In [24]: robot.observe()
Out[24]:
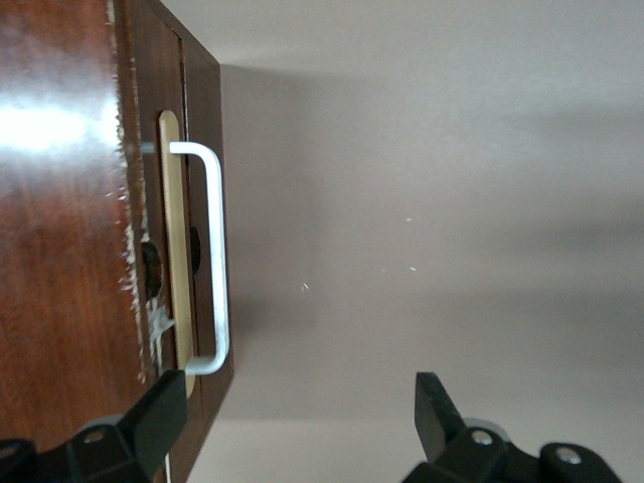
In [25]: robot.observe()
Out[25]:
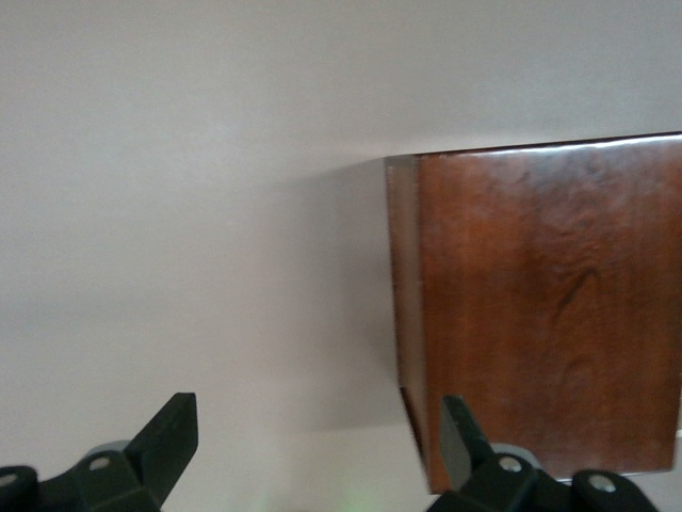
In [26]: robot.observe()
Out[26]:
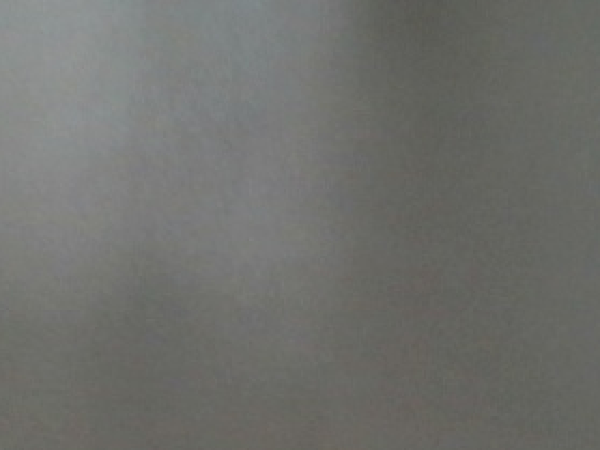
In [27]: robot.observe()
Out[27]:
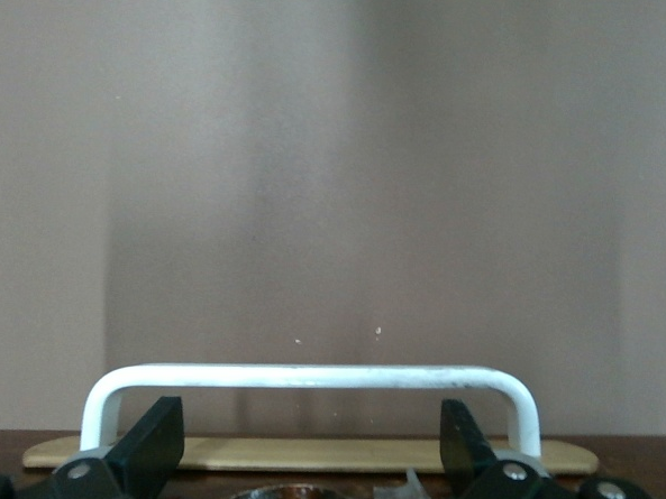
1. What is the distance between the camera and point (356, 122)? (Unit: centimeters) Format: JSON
{"result_cm": 30.1}
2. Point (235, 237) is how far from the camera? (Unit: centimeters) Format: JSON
{"result_cm": 30.2}
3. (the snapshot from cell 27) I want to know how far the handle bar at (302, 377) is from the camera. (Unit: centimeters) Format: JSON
{"result_cm": 16.5}
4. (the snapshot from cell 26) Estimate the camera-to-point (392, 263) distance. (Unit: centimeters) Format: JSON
{"result_cm": 33.3}
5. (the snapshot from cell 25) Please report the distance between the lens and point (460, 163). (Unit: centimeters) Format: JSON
{"result_cm": 35.2}
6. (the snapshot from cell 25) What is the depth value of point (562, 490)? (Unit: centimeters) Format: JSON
{"result_cm": 10.2}
